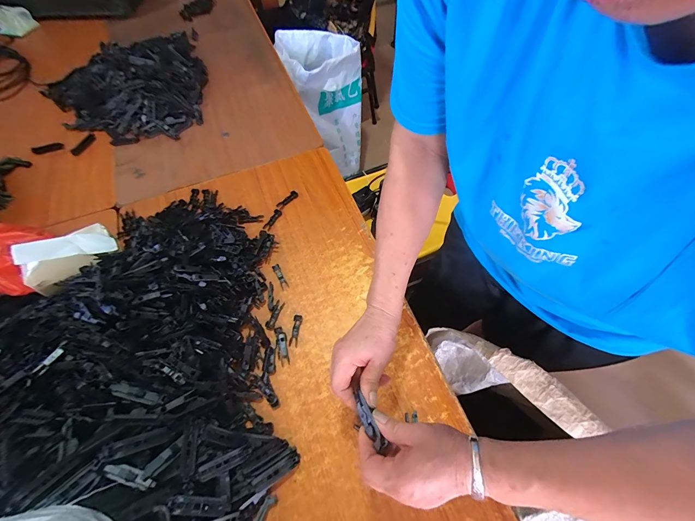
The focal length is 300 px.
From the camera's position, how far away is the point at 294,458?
442mm

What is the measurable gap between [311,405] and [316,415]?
0.016 meters

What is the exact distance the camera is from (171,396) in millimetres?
434

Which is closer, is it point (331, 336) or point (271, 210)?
point (331, 336)

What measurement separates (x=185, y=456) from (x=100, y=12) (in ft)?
4.762

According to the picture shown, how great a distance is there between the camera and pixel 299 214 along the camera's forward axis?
2.177 feet

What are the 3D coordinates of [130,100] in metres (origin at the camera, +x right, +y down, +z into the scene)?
(-0.555, -0.410, 0.776)

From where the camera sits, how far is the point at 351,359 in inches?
14.08

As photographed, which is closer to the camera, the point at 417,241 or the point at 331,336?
the point at 417,241

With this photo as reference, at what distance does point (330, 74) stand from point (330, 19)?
0.295 meters

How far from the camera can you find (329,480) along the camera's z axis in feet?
1.449

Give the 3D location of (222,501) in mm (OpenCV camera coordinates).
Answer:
(-160, 310, 390)

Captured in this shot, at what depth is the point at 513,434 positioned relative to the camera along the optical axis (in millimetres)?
702

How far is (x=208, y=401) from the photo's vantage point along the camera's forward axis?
44.9 centimetres

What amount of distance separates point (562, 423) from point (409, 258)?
369 millimetres

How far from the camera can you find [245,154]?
760 millimetres

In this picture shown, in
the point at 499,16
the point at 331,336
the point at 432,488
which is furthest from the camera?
the point at 331,336

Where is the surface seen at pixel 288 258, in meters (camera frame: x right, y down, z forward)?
(-0.118, -0.004, 0.613)

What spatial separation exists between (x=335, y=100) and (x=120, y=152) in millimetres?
733

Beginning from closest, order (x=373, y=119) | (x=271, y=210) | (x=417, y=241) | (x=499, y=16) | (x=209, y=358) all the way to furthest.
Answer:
(x=499, y=16)
(x=417, y=241)
(x=209, y=358)
(x=271, y=210)
(x=373, y=119)

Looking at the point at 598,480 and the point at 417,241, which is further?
the point at 417,241

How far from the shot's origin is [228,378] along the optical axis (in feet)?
1.568

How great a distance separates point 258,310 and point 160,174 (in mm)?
444
